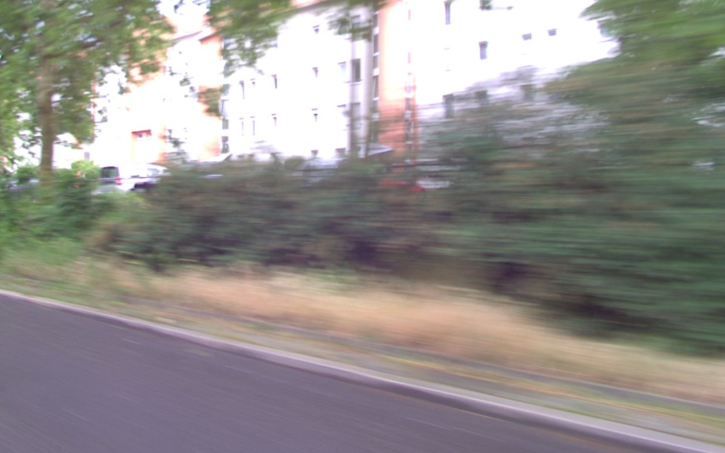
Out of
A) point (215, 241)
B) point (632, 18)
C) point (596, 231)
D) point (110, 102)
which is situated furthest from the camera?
point (110, 102)

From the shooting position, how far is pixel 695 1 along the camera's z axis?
5.30 m

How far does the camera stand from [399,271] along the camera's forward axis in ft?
22.9

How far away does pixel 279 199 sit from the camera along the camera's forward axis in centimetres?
703

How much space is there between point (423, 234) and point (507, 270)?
917 mm

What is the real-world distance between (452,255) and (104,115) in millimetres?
15271

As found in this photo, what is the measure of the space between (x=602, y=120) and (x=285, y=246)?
343cm

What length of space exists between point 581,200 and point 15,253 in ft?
27.9

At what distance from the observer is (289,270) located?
25.1ft

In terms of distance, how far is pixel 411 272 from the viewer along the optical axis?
6.65 m

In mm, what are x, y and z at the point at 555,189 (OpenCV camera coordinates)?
(1675, -325, 5648)

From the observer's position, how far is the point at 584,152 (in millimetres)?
5094

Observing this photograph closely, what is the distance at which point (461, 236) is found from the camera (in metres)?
5.35

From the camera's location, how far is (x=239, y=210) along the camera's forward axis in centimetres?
733

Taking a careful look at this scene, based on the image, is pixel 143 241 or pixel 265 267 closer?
pixel 265 267

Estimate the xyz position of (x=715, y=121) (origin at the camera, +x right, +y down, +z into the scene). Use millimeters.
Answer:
(2938, -864, 5494)

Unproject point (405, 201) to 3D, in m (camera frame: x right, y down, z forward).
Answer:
(0.44, -0.26, 6.56)

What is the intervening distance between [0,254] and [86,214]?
64.7 inches

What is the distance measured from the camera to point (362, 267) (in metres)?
7.01

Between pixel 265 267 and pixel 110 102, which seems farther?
pixel 110 102

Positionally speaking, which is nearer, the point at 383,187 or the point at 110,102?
the point at 383,187

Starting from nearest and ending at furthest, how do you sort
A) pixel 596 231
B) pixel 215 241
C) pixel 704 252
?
pixel 704 252, pixel 596 231, pixel 215 241

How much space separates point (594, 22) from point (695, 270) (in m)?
2.50
